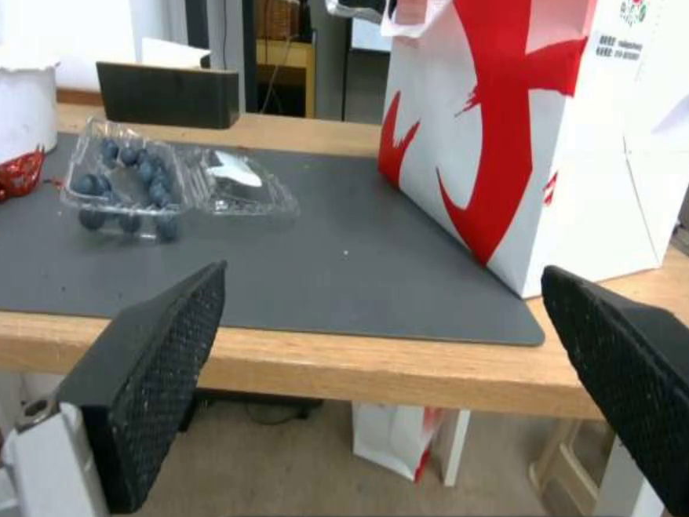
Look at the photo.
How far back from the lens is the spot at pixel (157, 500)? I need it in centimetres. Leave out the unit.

103.8

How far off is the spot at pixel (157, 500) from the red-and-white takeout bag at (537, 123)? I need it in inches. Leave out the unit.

45.3

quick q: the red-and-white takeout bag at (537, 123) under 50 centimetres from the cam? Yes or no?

Yes

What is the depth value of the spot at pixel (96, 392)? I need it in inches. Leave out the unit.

2.9

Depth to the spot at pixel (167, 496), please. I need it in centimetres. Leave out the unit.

104.5

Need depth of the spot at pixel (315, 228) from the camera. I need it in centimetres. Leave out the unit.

40.6

